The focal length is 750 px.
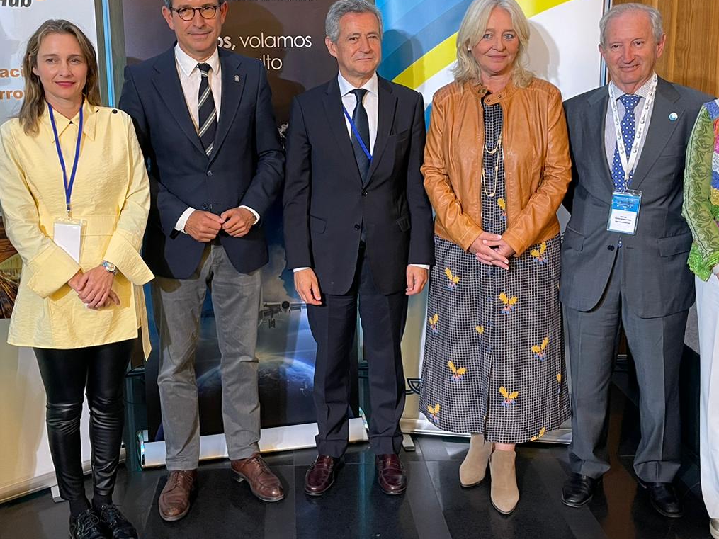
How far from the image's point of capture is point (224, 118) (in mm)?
2752

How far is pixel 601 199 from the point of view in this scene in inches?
108

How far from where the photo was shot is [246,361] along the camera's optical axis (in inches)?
119

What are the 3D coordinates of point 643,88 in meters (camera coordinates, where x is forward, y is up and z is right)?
(2.69, 0.65, 1.01)

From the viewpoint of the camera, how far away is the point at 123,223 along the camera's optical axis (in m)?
2.52

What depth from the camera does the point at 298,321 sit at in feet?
11.8

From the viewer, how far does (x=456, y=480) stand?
3.23m

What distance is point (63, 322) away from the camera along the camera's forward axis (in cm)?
243

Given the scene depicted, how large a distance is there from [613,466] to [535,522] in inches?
23.6

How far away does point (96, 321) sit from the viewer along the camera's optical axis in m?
2.47

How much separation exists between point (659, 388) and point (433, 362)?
2.74 feet

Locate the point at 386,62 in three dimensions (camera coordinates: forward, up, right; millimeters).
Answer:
(3463, 967, 125)

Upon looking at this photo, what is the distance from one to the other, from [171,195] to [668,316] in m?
1.87

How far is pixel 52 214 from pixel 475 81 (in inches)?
62.9

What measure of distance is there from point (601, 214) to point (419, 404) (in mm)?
1317

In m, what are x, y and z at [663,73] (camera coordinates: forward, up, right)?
(4.19, 1.09, 1.68)

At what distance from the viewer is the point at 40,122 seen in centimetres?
240

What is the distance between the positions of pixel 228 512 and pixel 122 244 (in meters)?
1.18
